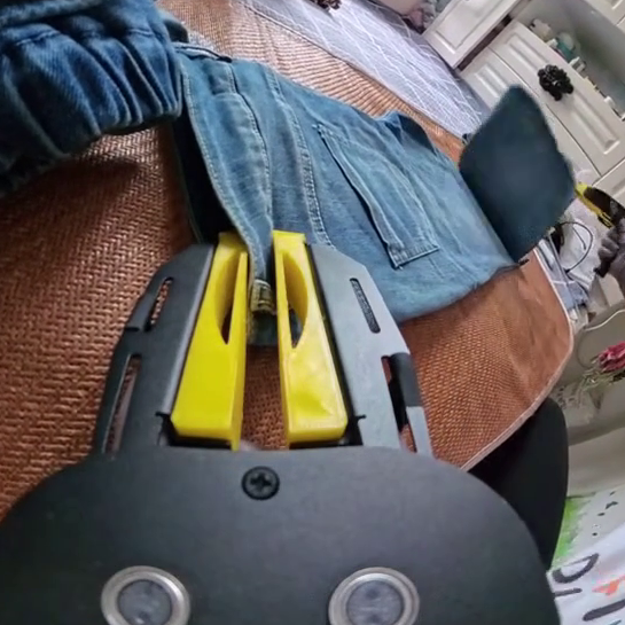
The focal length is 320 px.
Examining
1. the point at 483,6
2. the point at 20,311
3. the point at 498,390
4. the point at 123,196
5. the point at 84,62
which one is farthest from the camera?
the point at 483,6

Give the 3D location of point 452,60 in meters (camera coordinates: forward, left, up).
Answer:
(2.388, -1.508, 2.358)

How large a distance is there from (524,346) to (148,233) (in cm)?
75.1

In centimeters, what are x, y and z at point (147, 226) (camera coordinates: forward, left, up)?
(21.3, 12.3, 6.0)

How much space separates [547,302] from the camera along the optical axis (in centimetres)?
97.1

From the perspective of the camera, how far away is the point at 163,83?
160 millimetres

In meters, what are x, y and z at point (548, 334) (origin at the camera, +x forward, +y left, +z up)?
(0.839, -0.700, -0.102)

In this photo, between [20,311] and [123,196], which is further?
[123,196]

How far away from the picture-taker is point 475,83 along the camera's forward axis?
2.316 meters

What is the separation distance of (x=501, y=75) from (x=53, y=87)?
10.962 ft

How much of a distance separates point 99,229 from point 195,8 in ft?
1.823

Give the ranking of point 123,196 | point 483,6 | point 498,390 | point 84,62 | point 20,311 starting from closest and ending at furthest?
1. point 84,62
2. point 20,311
3. point 123,196
4. point 498,390
5. point 483,6

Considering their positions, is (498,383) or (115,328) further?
(498,383)

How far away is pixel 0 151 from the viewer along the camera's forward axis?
0.301 ft

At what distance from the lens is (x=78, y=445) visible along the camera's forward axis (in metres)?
0.147

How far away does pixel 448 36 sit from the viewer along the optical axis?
7.648 feet

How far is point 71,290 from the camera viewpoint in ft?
0.544

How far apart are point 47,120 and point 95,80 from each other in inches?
1.39

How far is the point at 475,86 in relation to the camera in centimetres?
232.8

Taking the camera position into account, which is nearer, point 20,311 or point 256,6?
point 20,311

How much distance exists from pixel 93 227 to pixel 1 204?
0.228ft

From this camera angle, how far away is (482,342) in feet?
1.660

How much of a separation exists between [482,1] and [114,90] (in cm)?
372.2
